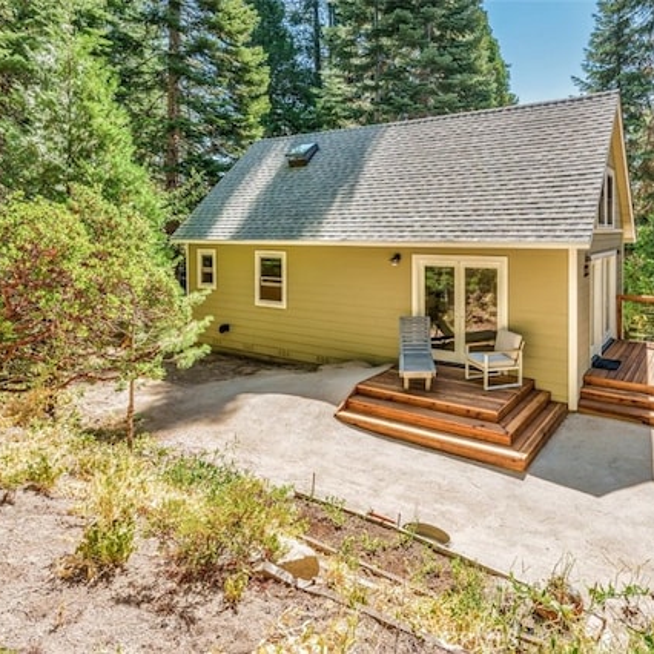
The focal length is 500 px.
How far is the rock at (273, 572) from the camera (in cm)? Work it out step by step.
Edges: (254, 566), (298, 585)
Actual span ≈ 32.6 cm
Apparent span = √((298 − 254)² + (585 − 566)²) = 48 px
Depth = focal length × actual span / apparent span = 500 × 32.6 / 48 = 339.6 cm
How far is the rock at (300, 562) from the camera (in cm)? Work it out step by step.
Edges: (276, 559), (319, 573)
Actual span ≈ 31.6 cm
Apparent span = √((319 − 276)² + (573 − 559)²) = 45 px
Depth = focal length × actual span / apparent span = 500 × 31.6 / 45 = 351.1 cm
